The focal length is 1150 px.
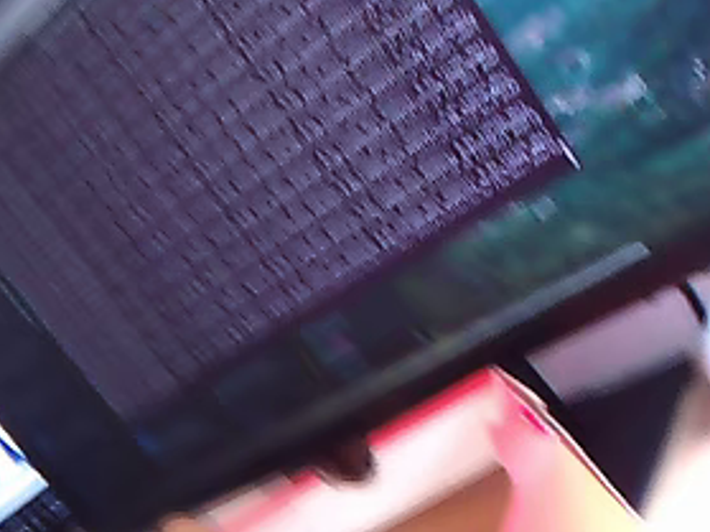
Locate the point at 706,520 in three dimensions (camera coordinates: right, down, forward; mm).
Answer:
(166, 120, 527)

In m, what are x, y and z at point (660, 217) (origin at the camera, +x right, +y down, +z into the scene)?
(0.128, -0.021, 0.480)

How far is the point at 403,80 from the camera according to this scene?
0.514m

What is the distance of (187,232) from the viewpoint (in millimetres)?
618

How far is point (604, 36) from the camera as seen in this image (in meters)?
0.460

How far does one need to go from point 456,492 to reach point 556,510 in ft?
0.253

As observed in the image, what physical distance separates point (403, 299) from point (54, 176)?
8.31 inches

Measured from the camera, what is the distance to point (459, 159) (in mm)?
517

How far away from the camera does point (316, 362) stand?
61.2 cm

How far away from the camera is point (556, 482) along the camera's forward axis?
1.627ft

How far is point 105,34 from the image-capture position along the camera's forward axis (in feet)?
1.930

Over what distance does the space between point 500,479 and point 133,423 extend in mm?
260

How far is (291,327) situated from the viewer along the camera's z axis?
2.002 feet

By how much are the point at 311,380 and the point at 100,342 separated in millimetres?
144

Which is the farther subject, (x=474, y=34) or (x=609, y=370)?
(x=609, y=370)

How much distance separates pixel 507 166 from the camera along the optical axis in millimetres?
506

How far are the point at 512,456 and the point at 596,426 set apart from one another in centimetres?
22.3

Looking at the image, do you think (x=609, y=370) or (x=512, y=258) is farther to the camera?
(x=609, y=370)

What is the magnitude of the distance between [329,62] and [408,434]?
0.174m

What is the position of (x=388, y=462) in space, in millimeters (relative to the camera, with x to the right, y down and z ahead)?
(16, 95, 557)
